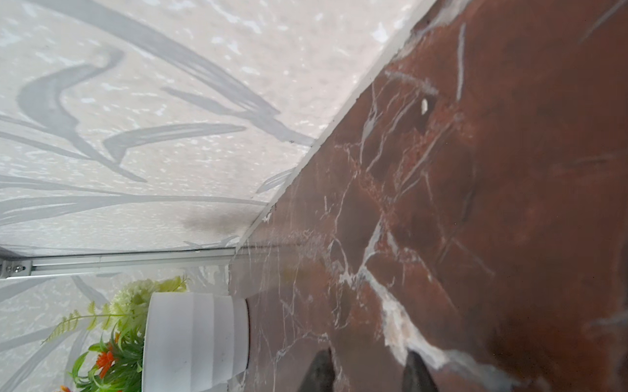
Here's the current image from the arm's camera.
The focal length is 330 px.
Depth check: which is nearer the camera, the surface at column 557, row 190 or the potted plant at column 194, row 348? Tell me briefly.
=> The surface at column 557, row 190, I think.
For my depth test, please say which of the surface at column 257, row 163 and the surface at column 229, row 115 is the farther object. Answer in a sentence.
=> It's the surface at column 257, row 163.
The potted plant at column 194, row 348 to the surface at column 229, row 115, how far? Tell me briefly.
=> Just about 299mm.
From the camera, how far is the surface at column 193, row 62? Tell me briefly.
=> Close to 195mm.
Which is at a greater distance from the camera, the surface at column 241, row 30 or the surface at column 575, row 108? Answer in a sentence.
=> The surface at column 241, row 30 is further away.
